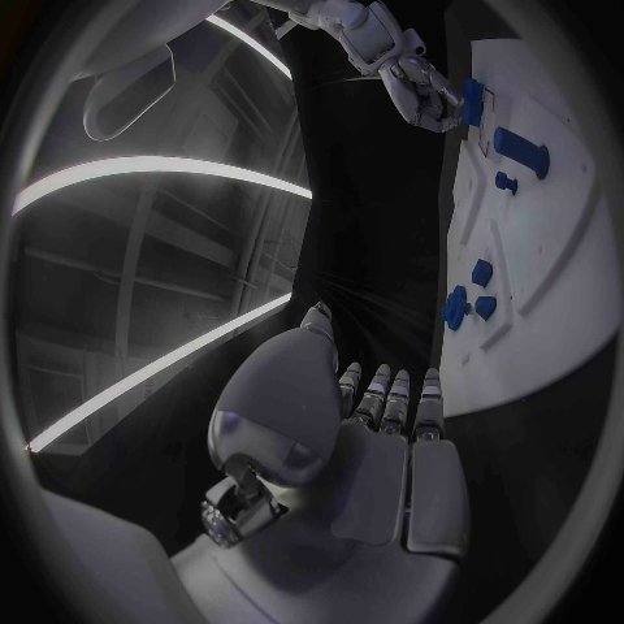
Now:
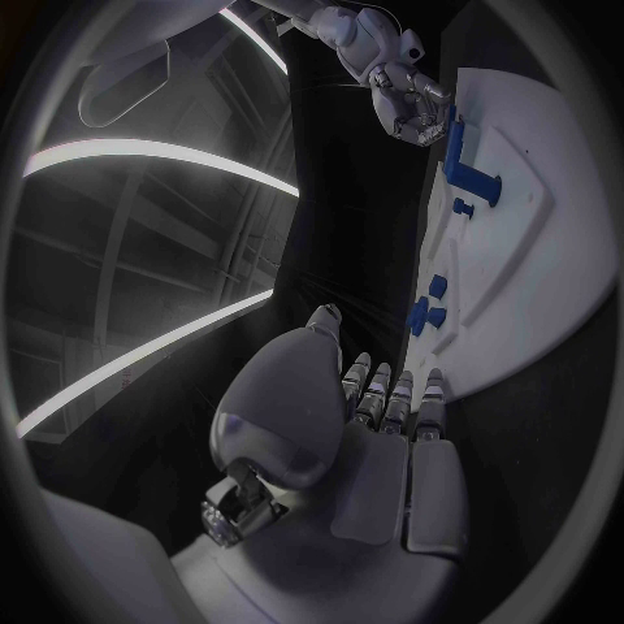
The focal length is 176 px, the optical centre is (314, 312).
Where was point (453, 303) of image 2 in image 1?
[503, 290]
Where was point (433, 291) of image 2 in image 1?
[478, 279]
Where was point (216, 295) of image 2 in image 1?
[235, 303]
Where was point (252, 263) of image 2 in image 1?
[269, 268]
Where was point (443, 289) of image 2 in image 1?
[489, 275]
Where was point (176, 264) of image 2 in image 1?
[193, 275]
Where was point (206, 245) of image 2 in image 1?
[222, 254]
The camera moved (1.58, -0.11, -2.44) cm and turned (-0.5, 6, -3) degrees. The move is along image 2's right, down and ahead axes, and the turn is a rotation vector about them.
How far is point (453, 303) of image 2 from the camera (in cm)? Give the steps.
In image 1: (503, 290)
Lens distortion: too large to triangulate
Estimated depth ≈ 13.1 cm
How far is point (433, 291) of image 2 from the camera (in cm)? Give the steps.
In image 1: (478, 279)
Lens distortion: too large to triangulate
Estimated depth ≈ 16.6 cm
